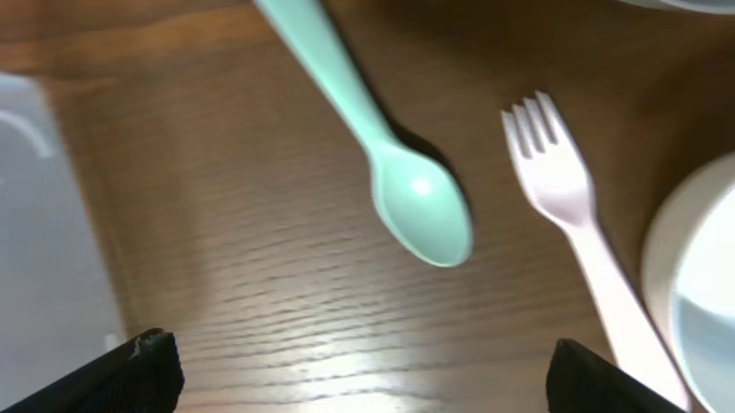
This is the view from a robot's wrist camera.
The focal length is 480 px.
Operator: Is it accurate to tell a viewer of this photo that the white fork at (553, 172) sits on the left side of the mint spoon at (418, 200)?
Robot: no
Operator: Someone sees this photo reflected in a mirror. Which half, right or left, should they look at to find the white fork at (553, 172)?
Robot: left
